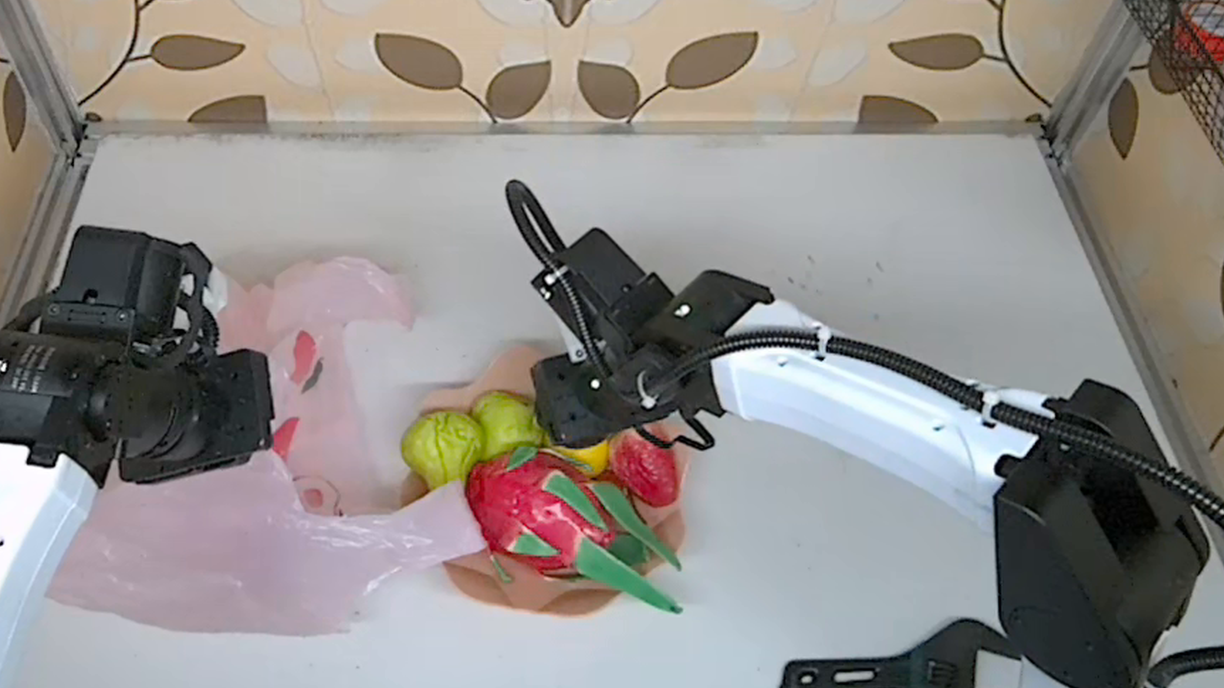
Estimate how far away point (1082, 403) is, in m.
0.51
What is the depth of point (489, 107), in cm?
125.2
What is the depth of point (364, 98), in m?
1.23
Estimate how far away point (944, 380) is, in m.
0.53
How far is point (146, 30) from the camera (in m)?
1.17
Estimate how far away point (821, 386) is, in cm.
57.4
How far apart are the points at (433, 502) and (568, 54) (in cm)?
60.4
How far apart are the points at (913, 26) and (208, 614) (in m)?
0.93
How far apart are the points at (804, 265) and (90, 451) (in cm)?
80.0
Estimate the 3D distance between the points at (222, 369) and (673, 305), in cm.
28.5
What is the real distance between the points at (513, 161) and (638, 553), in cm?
52.4
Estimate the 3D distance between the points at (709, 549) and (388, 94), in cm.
62.3
